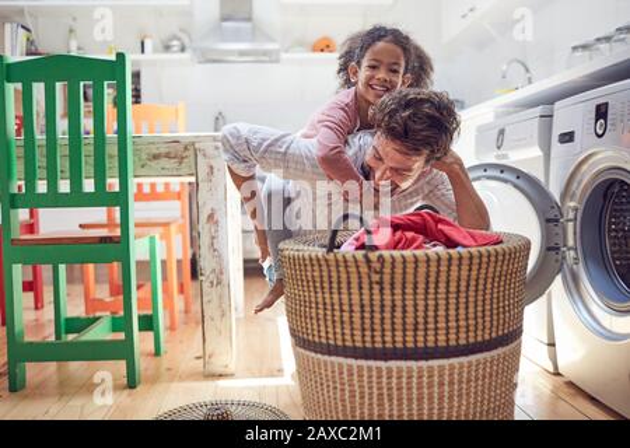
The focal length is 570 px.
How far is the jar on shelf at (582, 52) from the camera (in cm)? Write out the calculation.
Edge pixels: (566, 66), (593, 42)
Physical span ≈ 16.5 cm
Apparent span = sqrt((593 - 566)^2 + (66 - 42)^2) = 36 px
Distance from the camera = focal length * physical span / apparent span = 570 * 16.5 / 36 = 261.2 cm
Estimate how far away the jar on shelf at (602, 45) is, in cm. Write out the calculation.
Edge pixels: (589, 43), (613, 43)
Physical span ≈ 8.8 cm
Apparent span = 613 - 589 = 24 px
Distance from the camera = focal length * physical span / apparent span = 570 * 8.8 / 24 = 209.0 cm
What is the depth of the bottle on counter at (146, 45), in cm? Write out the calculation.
Edge pixels: (146, 35), (146, 54)
Physical span ≈ 14.1 cm
Apparent span = 54 - 35 = 19 px
Distance from the camera = focal length * physical span / apparent span = 570 * 14.1 / 19 = 423.0 cm
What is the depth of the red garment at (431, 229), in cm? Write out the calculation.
Edge pixels: (340, 246), (502, 238)
Physical span ≈ 31.2 cm
Apparent span = sqrt((502 - 340)^2 + (246 - 238)^2) = 162 px
Distance from the camera = focal length * physical span / apparent span = 570 * 31.2 / 162 = 109.8 cm
